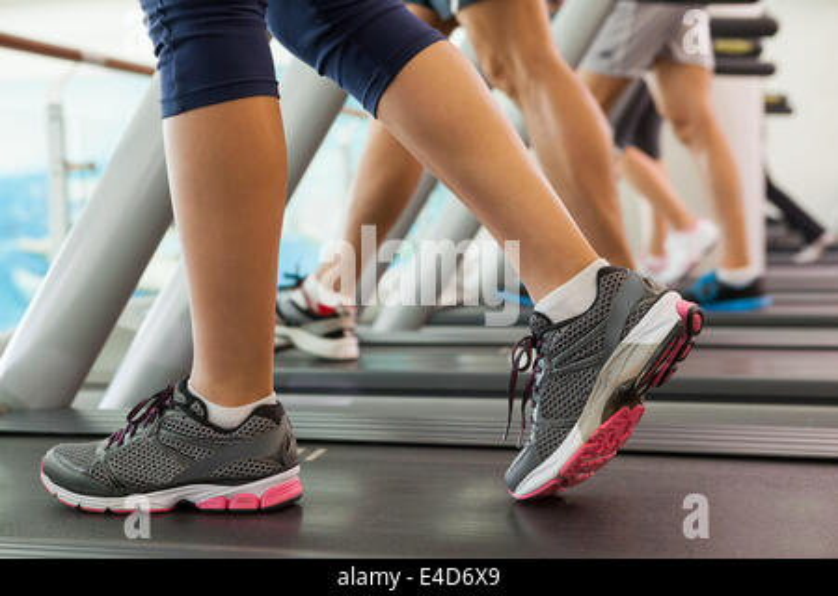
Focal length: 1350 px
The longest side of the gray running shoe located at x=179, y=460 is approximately 0.27 metres.
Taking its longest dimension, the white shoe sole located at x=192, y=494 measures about 0.26 metres.
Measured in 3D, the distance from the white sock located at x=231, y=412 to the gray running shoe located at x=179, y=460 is 0.08 metres.
